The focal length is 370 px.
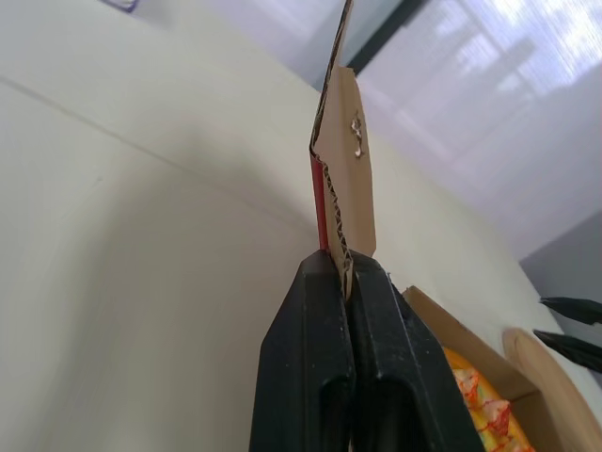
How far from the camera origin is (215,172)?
0.296 m

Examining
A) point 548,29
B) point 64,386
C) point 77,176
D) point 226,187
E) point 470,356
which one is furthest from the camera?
point 548,29

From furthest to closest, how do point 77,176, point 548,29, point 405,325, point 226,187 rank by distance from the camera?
1. point 548,29
2. point 226,187
3. point 77,176
4. point 405,325

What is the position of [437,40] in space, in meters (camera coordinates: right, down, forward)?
(0.292, -0.401, 0.795)

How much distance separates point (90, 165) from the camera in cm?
21.5

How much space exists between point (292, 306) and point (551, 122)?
1.046 metres

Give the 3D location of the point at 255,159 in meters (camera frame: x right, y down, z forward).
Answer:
(-0.044, -0.063, 0.353)

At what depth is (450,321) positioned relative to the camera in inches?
13.36

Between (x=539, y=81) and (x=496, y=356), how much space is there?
29.64 inches

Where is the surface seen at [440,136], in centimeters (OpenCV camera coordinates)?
(34.1, -22.3, 91.5)

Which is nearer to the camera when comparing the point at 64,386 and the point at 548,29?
the point at 64,386

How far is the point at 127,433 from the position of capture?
0.142 meters

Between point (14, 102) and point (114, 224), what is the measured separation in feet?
0.301

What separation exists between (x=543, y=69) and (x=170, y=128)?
2.891 feet

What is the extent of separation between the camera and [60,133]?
215 mm

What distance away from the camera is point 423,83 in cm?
84.7

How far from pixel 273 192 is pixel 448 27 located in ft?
2.226

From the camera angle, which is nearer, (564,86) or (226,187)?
(226,187)

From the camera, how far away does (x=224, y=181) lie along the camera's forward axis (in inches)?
11.71

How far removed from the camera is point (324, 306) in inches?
2.66

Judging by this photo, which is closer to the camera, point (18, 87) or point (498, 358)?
point (18, 87)

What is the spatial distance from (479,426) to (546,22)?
85.3 centimetres

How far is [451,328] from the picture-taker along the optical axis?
342 millimetres
